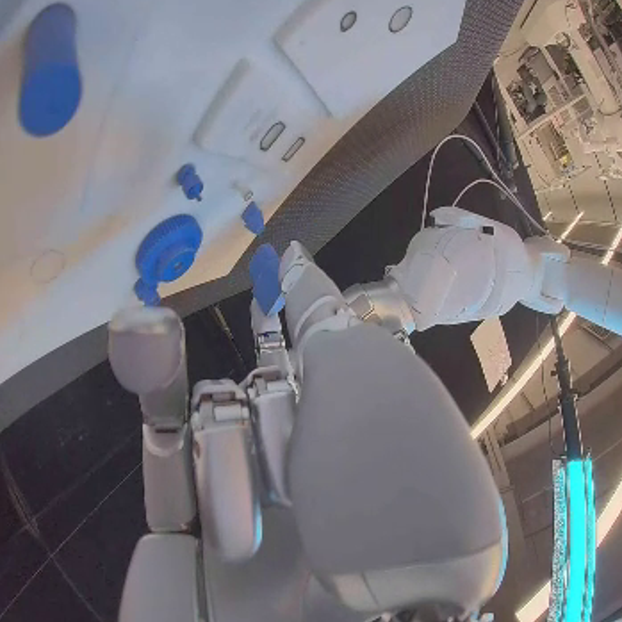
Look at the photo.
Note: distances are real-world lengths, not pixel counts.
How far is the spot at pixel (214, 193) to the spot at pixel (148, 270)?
3.0 inches
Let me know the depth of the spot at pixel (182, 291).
12.0 inches
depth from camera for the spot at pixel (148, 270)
6.9 inches
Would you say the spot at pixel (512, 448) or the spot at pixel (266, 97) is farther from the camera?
the spot at pixel (512, 448)
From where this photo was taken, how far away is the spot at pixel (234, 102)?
4.9 inches
